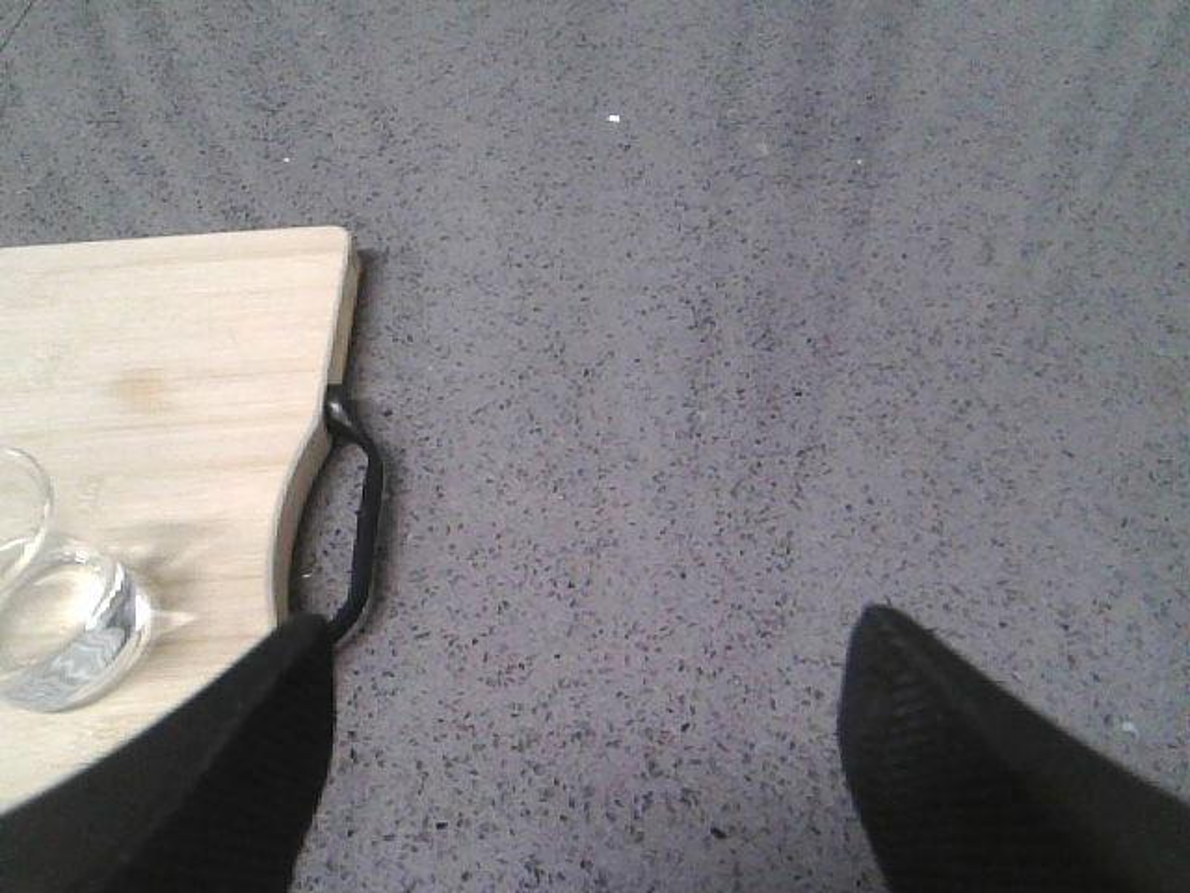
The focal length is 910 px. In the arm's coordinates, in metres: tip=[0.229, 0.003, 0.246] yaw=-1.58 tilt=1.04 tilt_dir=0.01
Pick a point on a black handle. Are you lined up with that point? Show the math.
Black handle: at (344, 426)
Going straight down, the gripper lands: below the image
Gap right in the image ≈ -0.089 m
Gap up in the image ≈ 0.147 m
Image right, in the arm's axes = (cos(yaw), sin(yaw)) = (cos(-1.58), sin(-1.58)) = (-0.009, -1.000)
Image up, in the arm's axes = (-sin(yaw), cos(yaw)) = (1.000, -0.009)
Move = gap right × image right + gap up × image up = -0.089 × (-0.009, -1.000) + 0.147 × (1.000, -0.009) = (0.148, 0.088) m
New position = tip + move = (0.229, 0.003) + (0.148, 0.088) = (0.377, 0.091) m
Length of the move = √(0.148² + 0.088²) = 0.172 m
Lined up (within 0.02 m)? 0.172 ≥ 0.02, so no
